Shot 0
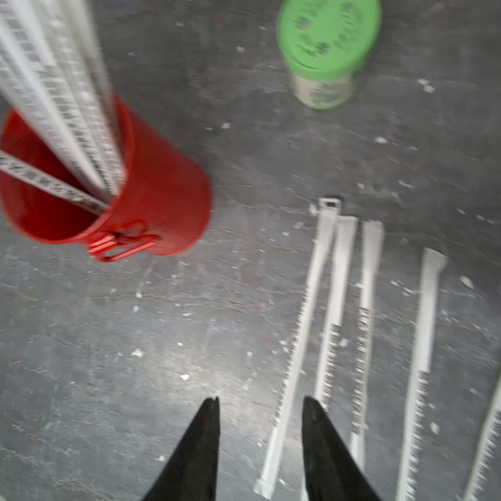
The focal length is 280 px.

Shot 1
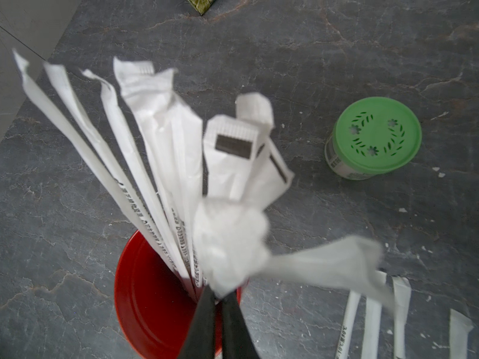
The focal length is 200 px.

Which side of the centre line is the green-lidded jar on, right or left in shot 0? right
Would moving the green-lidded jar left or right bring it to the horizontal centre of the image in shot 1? left
